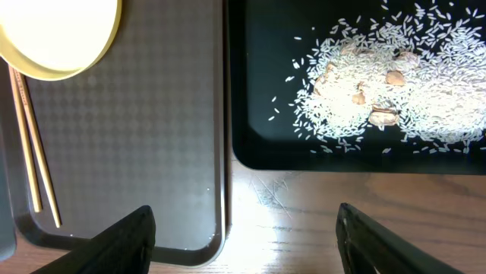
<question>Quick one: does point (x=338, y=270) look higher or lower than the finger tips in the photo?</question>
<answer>In the photo, point (x=338, y=270) appears lower than the finger tips.</answer>
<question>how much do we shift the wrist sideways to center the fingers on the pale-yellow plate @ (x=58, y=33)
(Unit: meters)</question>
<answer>About 0.221 meters to the left.</answer>
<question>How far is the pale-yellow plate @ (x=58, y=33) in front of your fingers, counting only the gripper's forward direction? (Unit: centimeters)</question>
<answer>That'd be 24.3 centimeters.</answer>
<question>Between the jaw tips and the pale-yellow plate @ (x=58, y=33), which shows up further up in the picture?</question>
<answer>In the picture, the pale-yellow plate @ (x=58, y=33) appears further up.</answer>
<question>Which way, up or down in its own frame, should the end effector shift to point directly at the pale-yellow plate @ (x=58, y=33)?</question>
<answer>It's up in the gripper's frame.</answer>
